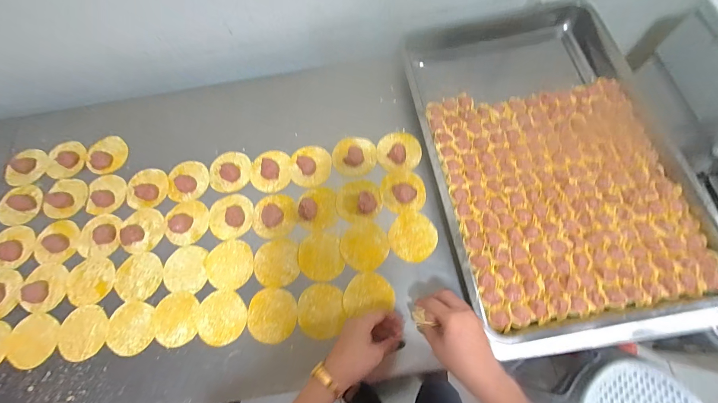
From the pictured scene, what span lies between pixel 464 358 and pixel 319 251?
27.7 cm

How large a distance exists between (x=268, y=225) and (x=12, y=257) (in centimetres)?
46.6

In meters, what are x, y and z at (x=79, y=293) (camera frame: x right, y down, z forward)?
(-0.484, 0.159, 0.542)

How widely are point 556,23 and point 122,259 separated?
968 millimetres

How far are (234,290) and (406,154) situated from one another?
1.267 ft

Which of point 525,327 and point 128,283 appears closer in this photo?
point 525,327

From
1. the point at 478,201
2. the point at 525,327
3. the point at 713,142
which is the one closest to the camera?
the point at 525,327

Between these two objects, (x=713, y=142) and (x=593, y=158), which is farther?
(x=713, y=142)

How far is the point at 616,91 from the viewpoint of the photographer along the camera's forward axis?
56.6 centimetres

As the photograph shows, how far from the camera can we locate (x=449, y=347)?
1.223 ft

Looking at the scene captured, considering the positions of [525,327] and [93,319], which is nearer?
[525,327]

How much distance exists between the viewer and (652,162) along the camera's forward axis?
1.705ft

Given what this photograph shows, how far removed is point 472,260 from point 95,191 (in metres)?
0.700

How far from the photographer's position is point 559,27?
658 millimetres

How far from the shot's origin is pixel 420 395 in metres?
0.727

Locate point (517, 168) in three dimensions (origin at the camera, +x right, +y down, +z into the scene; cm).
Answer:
(27.1, -5.7, 53.7)

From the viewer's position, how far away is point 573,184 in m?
0.518

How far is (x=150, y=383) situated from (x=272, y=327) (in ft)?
0.665

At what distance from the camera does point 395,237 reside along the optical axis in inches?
21.21

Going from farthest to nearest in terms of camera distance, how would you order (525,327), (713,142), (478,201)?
(713,142), (478,201), (525,327)

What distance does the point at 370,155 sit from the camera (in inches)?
23.26

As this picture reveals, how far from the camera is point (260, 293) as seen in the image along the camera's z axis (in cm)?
52.2

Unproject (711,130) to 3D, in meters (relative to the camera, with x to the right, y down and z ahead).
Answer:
(0.672, -0.136, 0.597)
